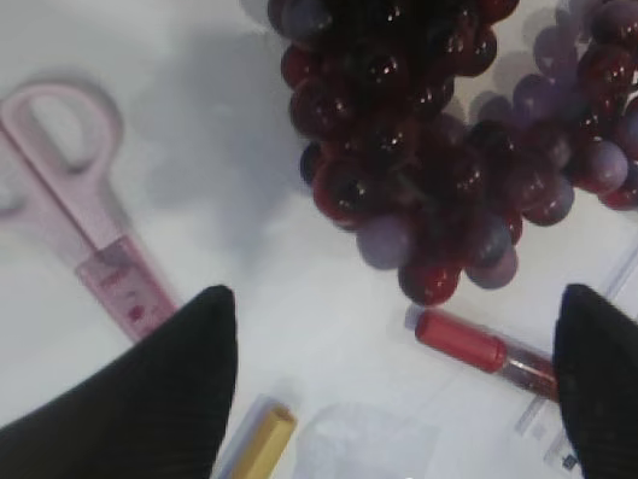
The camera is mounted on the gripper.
From the camera's perspective, does the hand sit right or left of the pink scissors at (65, 206)?
=> right
In this wrist-camera shot, is the pink scissors at (65, 206) to the right or the left of the grape at (633, 192)?
=> left
Would the fingertips stop short of being level with the grape at (633, 192) if the gripper moved 5.3 in the way it points?
=> no
